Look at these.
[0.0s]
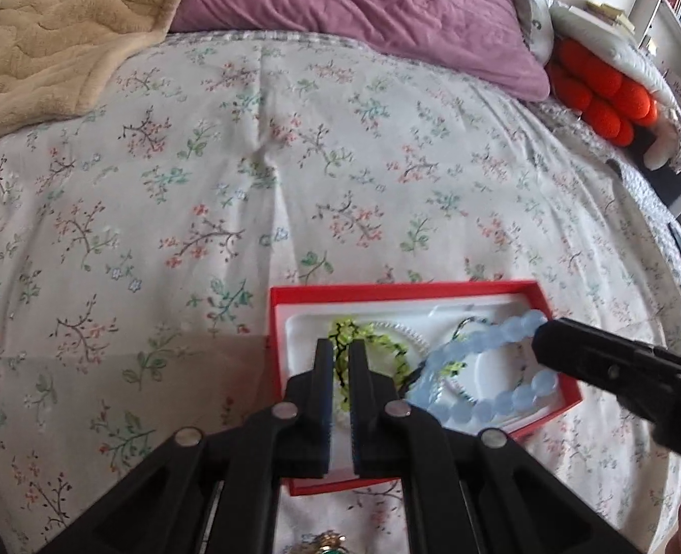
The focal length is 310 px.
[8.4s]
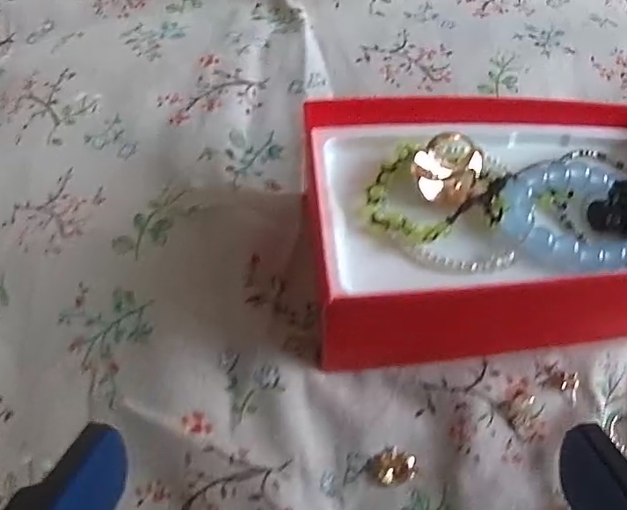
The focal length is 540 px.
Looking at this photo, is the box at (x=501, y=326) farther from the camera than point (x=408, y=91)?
no
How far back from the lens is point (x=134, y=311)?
~21.6 centimetres
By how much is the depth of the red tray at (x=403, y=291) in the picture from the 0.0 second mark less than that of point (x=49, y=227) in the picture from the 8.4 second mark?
7.6 centimetres
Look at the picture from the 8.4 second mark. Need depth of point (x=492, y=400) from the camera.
~20.1 centimetres
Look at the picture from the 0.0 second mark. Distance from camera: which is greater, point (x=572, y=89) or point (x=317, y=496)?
point (x=572, y=89)
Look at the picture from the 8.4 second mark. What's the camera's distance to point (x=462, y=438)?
~19.4 centimetres
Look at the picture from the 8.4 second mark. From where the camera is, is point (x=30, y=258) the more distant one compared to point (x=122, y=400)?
yes
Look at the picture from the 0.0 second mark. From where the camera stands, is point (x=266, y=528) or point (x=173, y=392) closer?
point (x=266, y=528)
